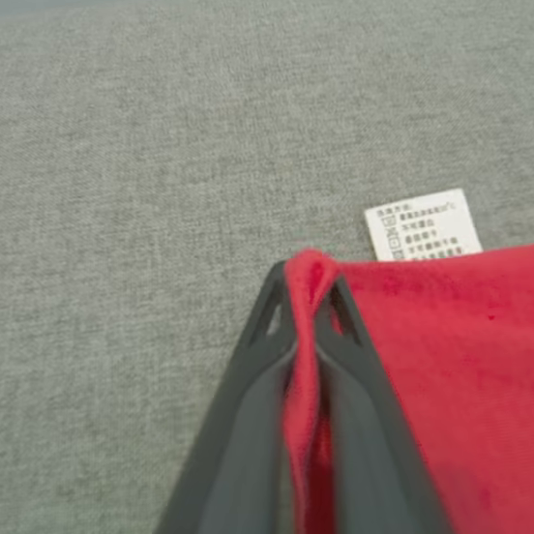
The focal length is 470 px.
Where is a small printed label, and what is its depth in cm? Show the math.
Position in the image: (423, 224)
Edge pixels: (371, 240), (472, 219)
Apparent size = sqrt((472 - 371)**2 + (240 - 219)**2) = 103 px
Actual size ~ 2.6 cm
Distance from the camera = focal length * actual size / apparent size = 470 * 2.6 / 103 = 11.9 cm
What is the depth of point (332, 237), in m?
0.119
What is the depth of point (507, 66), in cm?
15.2
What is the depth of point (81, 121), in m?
0.148
